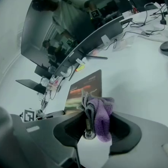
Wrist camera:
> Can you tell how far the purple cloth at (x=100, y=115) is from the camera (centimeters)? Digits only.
7.8
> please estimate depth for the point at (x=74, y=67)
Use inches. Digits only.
18.8
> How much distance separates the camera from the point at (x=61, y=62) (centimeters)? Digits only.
38.9
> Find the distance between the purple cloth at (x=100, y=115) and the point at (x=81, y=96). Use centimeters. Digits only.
16.5
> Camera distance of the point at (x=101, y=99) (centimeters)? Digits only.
10.3
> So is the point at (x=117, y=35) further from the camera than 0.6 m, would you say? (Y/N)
N.
